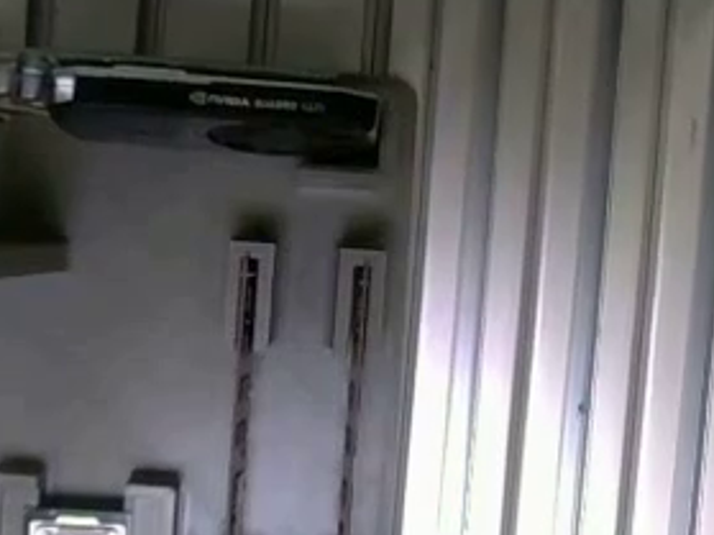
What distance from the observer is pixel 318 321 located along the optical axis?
0.343 m

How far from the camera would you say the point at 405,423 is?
353 mm

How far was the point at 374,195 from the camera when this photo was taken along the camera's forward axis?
0.344m

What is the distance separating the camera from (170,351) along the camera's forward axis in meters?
0.341

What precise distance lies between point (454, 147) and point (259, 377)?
0.103 metres

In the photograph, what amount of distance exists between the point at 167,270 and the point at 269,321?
39 millimetres

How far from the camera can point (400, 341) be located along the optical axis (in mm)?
349

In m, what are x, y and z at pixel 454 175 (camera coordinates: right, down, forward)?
(0.033, -0.032, 0.351)

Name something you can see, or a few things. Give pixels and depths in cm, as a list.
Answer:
- grey parts holder (147, 385): 34.1 cm
- ram (351, 439): 34.4 cm

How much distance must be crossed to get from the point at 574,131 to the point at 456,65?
0.046 m

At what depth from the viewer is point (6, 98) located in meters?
0.285

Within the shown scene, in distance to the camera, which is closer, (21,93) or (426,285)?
(21,93)

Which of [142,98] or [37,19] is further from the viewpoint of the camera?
[37,19]

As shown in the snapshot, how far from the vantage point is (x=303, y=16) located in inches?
13.66

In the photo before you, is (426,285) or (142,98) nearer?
(142,98)

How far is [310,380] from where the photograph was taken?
0.344 m

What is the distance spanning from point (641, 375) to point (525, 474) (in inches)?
2.07

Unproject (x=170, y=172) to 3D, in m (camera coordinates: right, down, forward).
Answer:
(-0.063, -0.032, 0.338)
